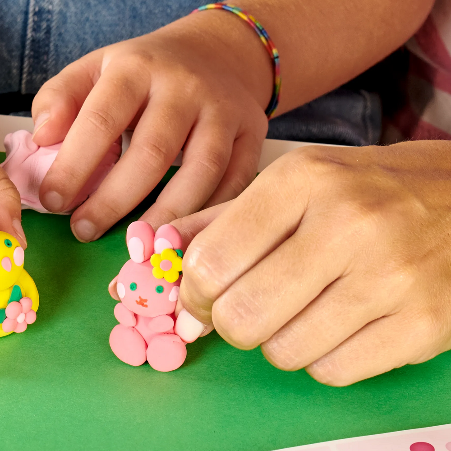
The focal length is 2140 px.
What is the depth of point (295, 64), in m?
0.790
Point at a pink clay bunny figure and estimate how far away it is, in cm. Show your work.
Position in the image: (151, 301)
Opposite edges: (144, 223), (158, 371)
Apparent size = √((158 − 144)² + (371 − 223)²) = 149 px
Physical size ≈ 4.7 cm
Depth = focal length × physical size ÷ apparent size = 2140 × 4.7 ÷ 149 = 67.5 cm
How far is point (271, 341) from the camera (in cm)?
67.6
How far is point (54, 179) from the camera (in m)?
0.716
